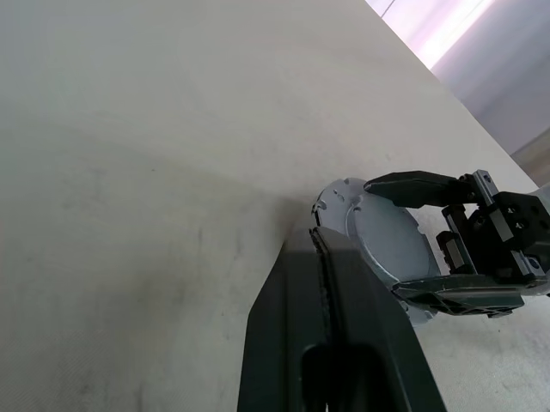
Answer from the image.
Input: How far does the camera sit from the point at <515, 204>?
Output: 19.8 cm.
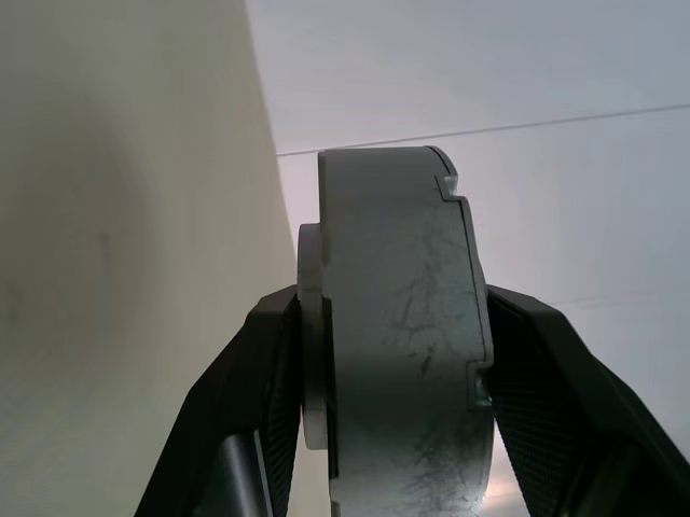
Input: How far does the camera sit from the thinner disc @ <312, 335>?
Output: 8.3 cm.
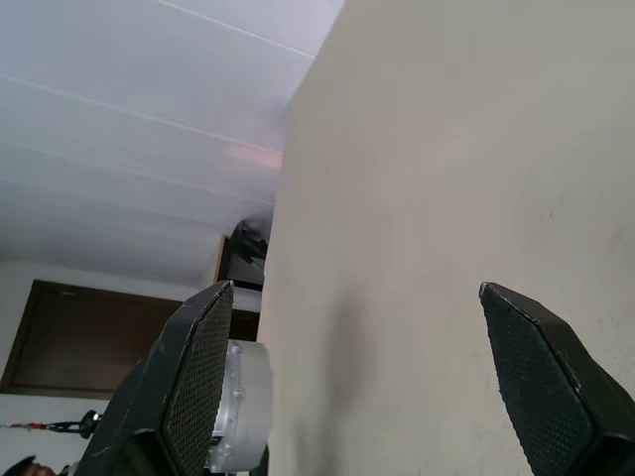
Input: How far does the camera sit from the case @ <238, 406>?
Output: 23.3 cm.
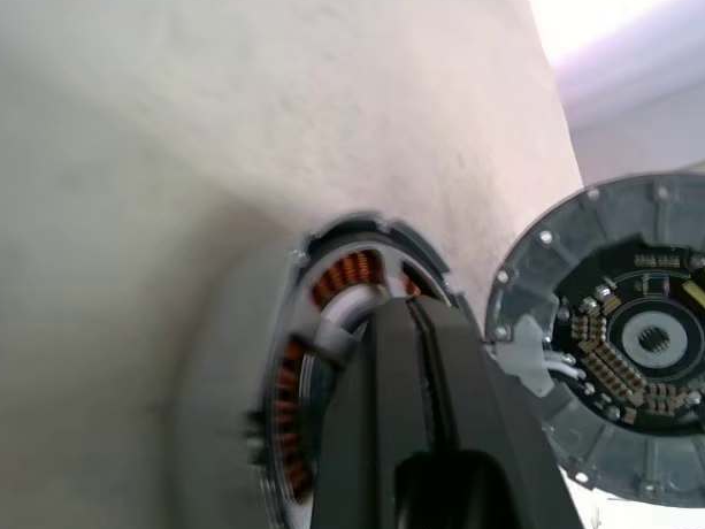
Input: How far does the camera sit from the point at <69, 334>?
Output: 8.4 cm.
